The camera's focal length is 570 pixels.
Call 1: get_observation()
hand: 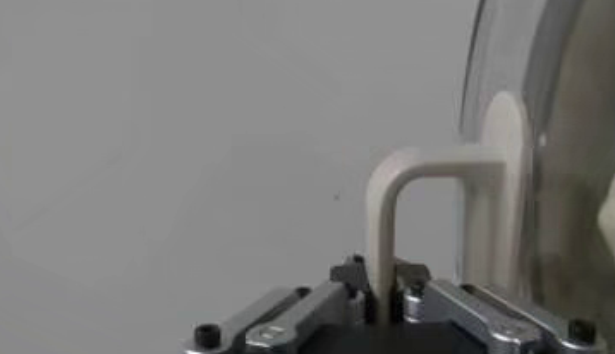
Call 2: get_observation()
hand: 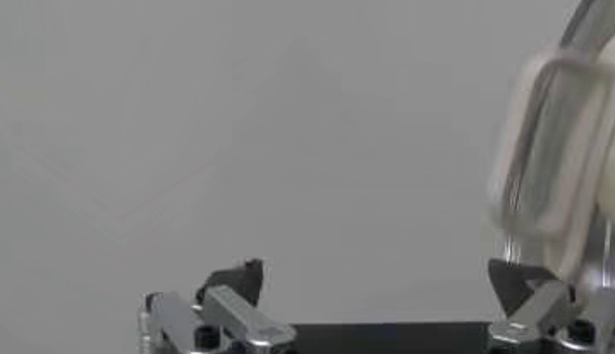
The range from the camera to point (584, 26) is 13.9 in.
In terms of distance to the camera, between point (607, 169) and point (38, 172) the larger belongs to point (38, 172).
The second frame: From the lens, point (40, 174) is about 23.1 in away.
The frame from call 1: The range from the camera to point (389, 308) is 8.5 in.
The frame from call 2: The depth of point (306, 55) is 21.9 in.
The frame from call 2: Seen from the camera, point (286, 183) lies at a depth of 22.7 in.
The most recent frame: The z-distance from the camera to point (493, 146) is 22.3 in.
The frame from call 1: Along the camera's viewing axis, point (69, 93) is 19.3 in out.
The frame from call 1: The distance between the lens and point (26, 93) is 19.5 in.
